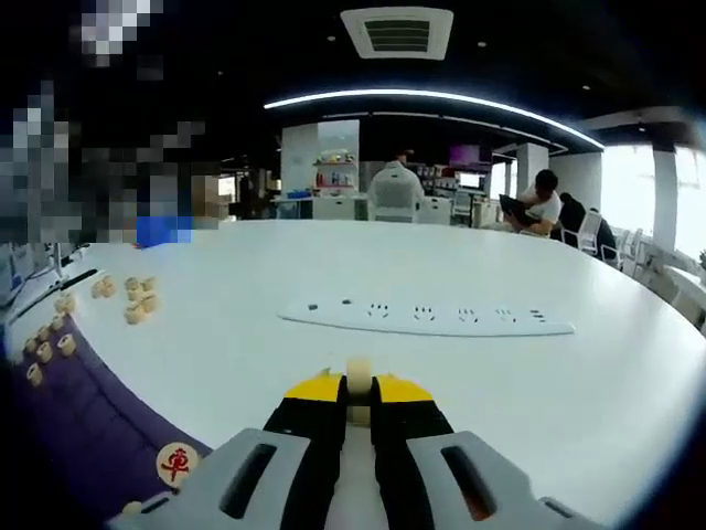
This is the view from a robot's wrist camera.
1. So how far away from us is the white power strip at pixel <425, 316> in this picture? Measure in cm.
20.6 cm.
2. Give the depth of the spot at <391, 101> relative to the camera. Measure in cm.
363.6 cm.
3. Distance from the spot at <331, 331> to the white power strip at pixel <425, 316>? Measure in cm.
8.7 cm.
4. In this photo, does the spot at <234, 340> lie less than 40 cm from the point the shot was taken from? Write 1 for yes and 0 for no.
1
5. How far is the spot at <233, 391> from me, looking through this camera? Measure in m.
0.114 m.
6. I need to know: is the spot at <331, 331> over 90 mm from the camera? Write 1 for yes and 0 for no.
1
